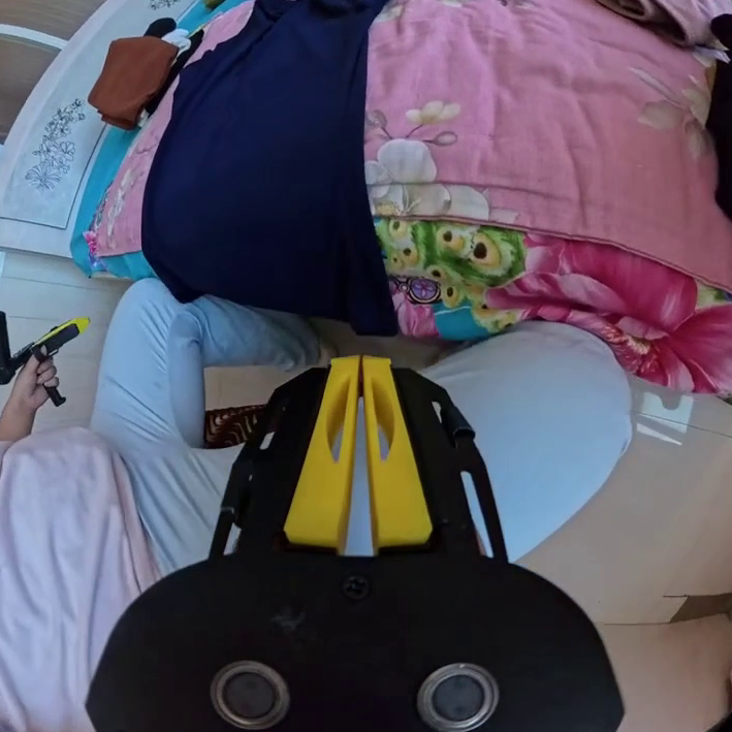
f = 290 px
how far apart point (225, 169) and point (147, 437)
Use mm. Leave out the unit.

312

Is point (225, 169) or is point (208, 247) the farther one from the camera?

point (208, 247)

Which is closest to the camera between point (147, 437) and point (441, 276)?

point (441, 276)

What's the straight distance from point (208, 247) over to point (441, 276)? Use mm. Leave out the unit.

267

